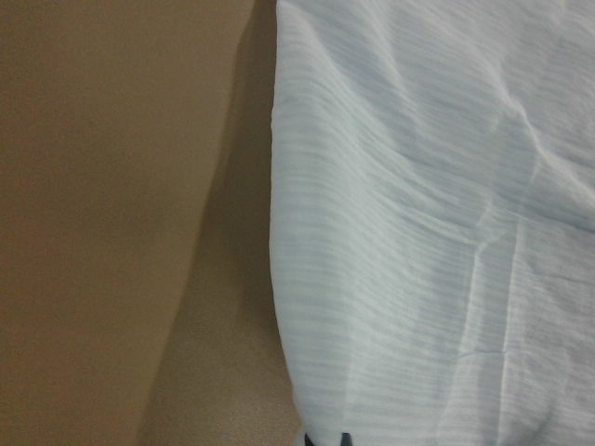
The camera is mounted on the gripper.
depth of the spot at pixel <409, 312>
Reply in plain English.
I'd say 22.8 cm.

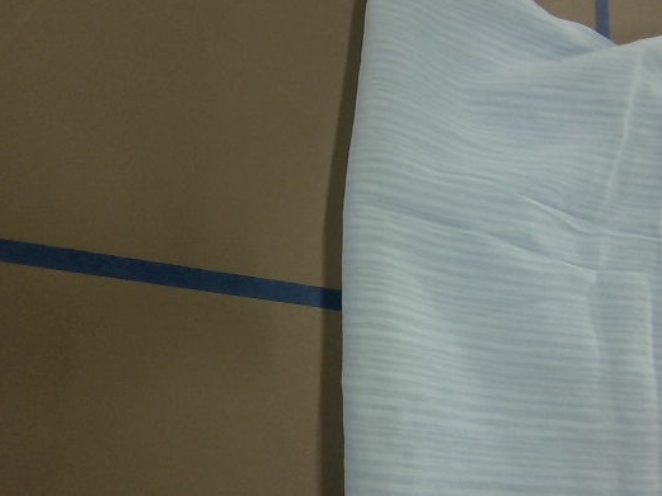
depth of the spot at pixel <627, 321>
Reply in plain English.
I'd say 30.8 cm.

